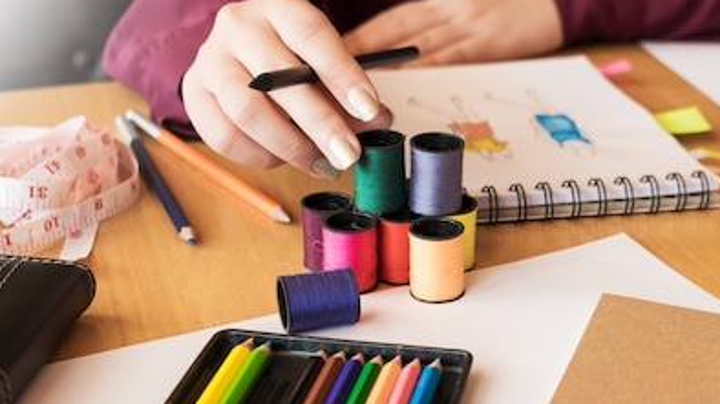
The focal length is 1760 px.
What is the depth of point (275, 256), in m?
0.773
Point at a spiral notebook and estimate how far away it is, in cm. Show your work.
Pixel: (549, 141)
Endpoints: (373, 79), (717, 192)
Size in pixels = √((717 - 373)² + (192 - 79)²) = 362 px
Actual size ≈ 17.8 cm
Distance from the camera = focal length × actual size / size in pixels = 1760 × 17.8 / 362 = 86.5 cm
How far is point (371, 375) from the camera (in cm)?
64.3
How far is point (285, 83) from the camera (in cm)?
75.6
